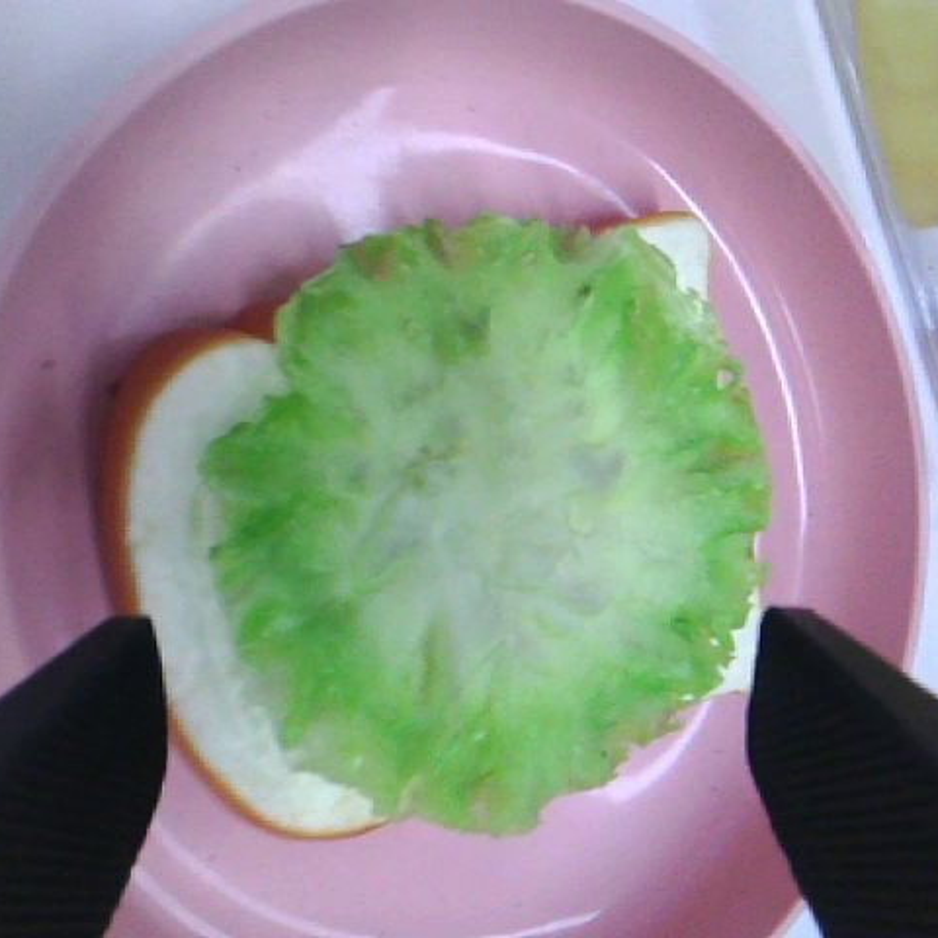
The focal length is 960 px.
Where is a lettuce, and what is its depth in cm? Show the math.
Position in the image: (491, 509)
Opposite edges: (416, 227), (562, 792)
Size in the image = sqrt((562 - 416)**2 + (792 - 227)**2) = 584 px
Real size ~ 11.2 cm
Depth = focal length * real size / size in the image = 960 * 11.2 / 584 = 18.4 cm
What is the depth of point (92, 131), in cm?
14.1
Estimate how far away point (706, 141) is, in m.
0.203
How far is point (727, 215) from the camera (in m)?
0.214
